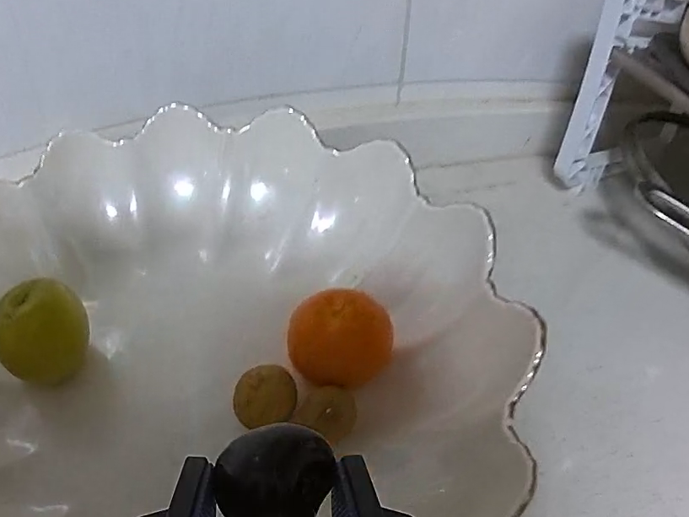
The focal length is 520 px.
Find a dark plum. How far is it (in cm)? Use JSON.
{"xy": [277, 483], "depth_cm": 10.8}
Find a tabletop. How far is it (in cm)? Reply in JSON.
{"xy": [646, 427], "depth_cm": 21.9}
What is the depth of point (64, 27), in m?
0.225
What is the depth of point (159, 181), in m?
0.277
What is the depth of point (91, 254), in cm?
27.4
